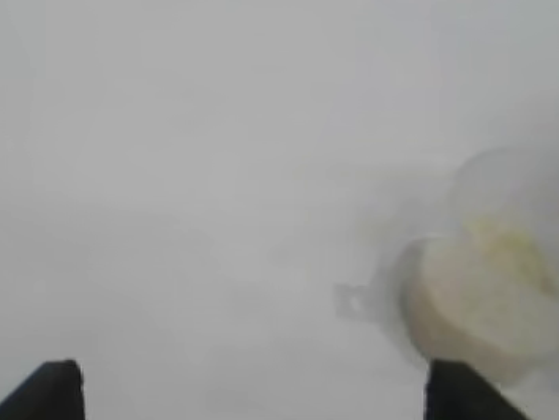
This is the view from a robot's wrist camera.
How far does the camera sit from point column 21, row 270? Roughly is fine. Tell me briefly.
Answer: 13 inches, roughly.
Would you say point column 288, row 199 lies more than 28 inches from where the camera is? (Y/N)
Answer: N
How far into the scene is point column 71, row 168, counting from the camera? Roughly is fine. Tell me briefly.
Answer: Around 14 inches.
